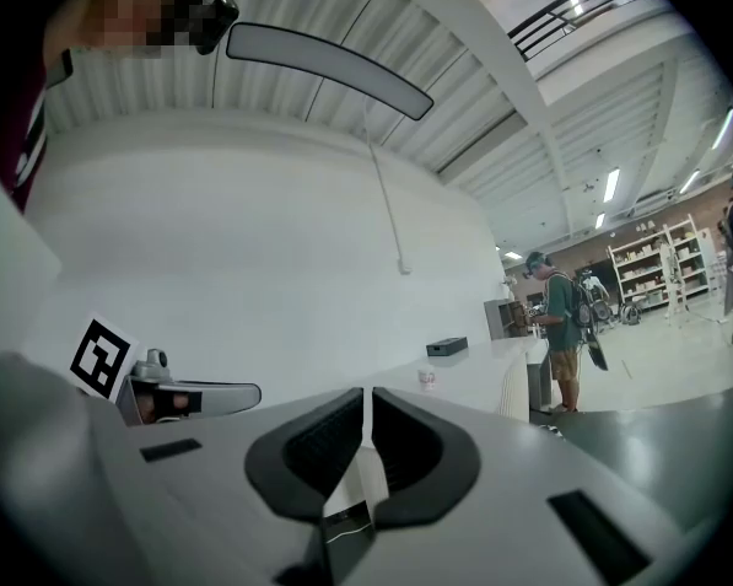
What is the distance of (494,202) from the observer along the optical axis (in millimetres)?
2400

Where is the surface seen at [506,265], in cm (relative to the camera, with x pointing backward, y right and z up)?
(-417.4, 365.8, 71.3)

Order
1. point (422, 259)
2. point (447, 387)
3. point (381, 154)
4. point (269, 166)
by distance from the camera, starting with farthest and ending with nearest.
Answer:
1. point (381, 154)
2. point (422, 259)
3. point (269, 166)
4. point (447, 387)

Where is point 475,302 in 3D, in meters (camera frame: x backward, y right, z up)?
(-1.508, 0.967, -0.085)

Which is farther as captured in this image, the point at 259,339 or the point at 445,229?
the point at 445,229

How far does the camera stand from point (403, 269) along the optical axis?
3.627 feet

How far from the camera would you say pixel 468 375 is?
599mm

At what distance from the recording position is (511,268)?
13.957 ft

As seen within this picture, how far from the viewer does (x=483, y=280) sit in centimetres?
168.5

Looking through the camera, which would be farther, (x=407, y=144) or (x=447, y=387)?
(x=407, y=144)

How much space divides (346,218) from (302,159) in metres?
0.506

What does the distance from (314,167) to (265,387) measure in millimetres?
1230

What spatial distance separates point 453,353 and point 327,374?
27.73 inches

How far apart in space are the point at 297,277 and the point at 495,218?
351.3 centimetres

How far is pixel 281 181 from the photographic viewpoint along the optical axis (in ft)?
2.907

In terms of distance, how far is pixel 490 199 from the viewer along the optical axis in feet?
7.718

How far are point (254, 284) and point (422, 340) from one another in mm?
955

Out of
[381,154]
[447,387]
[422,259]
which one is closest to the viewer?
[447,387]

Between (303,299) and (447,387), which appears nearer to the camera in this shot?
(447,387)

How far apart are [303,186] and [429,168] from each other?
156.9 centimetres

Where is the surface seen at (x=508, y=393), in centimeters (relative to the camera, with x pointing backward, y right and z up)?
(-48.0, 47.2, -33.2)

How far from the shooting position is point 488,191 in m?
2.177

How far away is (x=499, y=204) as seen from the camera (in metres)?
2.452
